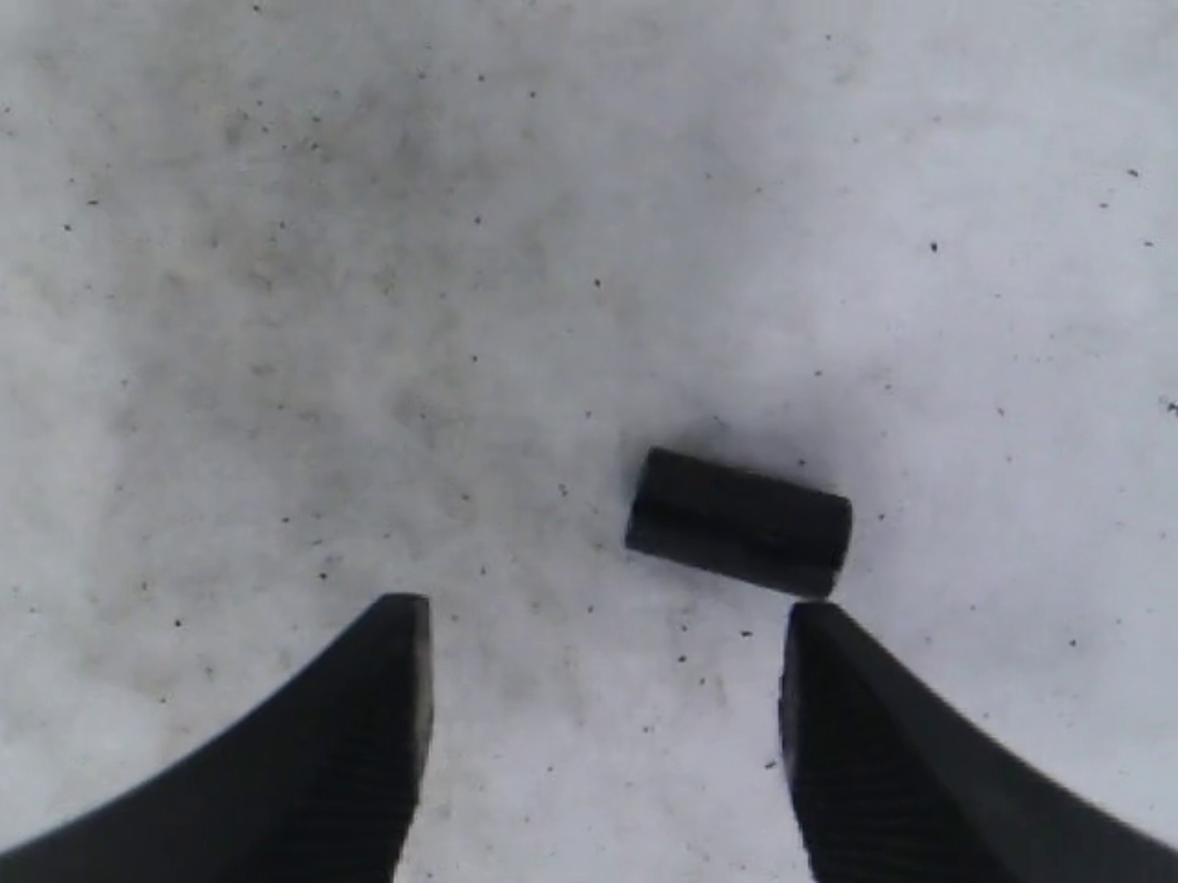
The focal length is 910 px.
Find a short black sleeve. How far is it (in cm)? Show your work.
Position in the image: (737, 521)
Opposite edges: (636, 494), (845, 553)
Size in the image = √((845 − 636)² + (553 − 494)²) = 217 px
True size ≈ 3.4 cm
Depth = focal length × true size ÷ size in the image = 910 × 3.4 ÷ 217 = 14.3 cm
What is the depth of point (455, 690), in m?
0.17
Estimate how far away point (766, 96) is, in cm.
15.1
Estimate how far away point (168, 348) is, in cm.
16.7
